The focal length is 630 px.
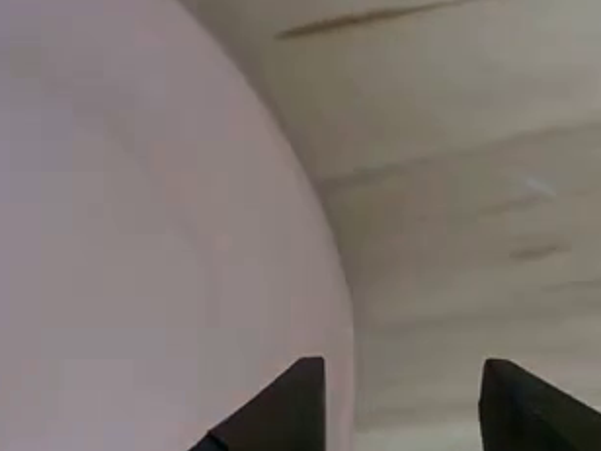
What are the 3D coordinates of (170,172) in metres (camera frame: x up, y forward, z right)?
(0.012, 0.157, -0.031)

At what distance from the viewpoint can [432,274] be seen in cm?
16.3

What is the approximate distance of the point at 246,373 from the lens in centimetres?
17.5

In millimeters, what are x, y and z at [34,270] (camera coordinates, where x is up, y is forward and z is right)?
(-12, 167, -69)

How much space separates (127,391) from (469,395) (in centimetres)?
9.8

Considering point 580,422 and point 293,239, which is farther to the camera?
point 293,239

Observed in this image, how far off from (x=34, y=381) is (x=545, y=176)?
0.15 m

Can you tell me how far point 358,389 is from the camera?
17.6 cm

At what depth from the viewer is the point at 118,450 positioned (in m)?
0.19

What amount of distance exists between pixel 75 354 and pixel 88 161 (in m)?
0.06

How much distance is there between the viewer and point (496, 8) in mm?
141

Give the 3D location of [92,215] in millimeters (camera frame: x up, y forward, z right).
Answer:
(2, 161, -52)

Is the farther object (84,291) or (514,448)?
(84,291)

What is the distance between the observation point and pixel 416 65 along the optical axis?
14.5 centimetres

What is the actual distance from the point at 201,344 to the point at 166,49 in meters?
0.08

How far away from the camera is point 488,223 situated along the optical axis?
0.16 m

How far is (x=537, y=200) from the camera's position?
0.15 metres

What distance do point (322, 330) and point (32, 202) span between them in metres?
0.08

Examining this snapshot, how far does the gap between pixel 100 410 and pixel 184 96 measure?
0.311 ft

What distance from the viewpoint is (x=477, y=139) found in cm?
15.1
